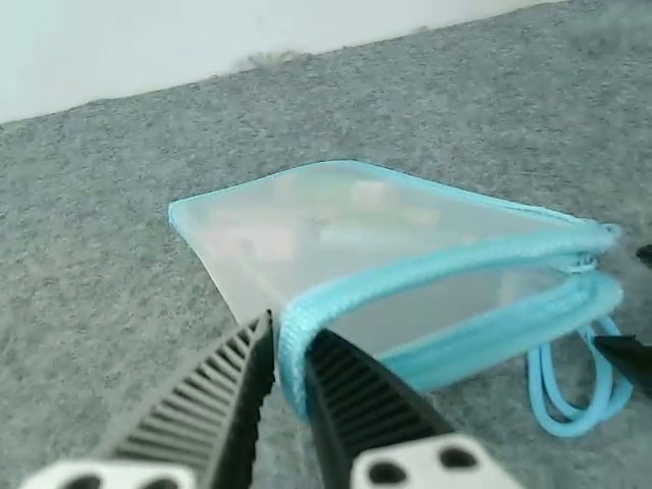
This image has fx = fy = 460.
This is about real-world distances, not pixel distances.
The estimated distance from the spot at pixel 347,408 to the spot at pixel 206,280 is 18.9cm.
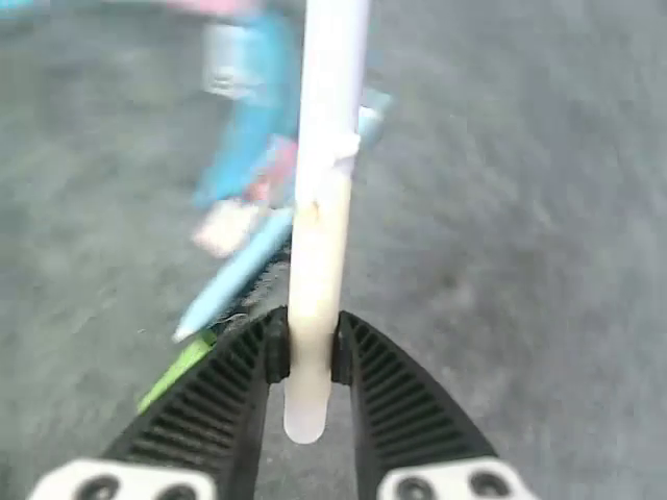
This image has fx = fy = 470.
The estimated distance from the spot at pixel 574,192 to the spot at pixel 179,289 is 19.7cm.
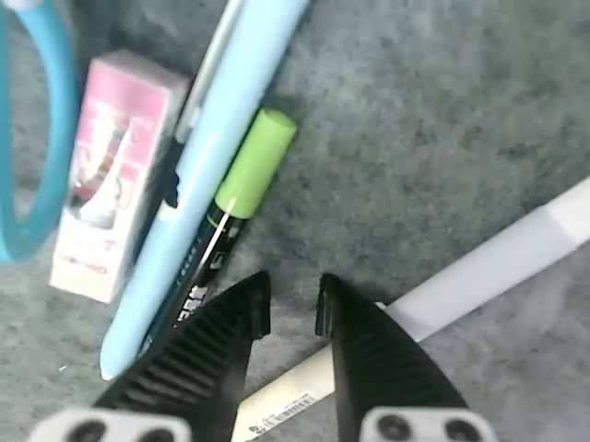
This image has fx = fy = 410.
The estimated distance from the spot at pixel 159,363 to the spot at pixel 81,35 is 7.2cm.
